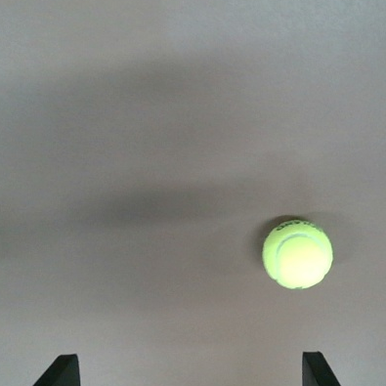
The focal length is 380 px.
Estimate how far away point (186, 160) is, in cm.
36.8
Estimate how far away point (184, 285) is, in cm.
43.6
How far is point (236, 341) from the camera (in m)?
0.471
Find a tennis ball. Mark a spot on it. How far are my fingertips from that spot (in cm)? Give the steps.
Where the fingertips would meet: pixel (191, 358), depth ~ 16.4 cm
Tennis ball: pixel (297, 254), depth ~ 34.8 cm
Ahead = object depth - fingertip depth = 34.8 - 16.4 = 18.4 cm
Right of the fingertips ~ 8.5 cm
Down from the fingertips ~ -2.9 cm
Total distance = sqrt(ahead**2 + right**2 + down**2) = sqrt(18.4**2 + 8.5**2 + (-2.9)**2) = 20.5 cm
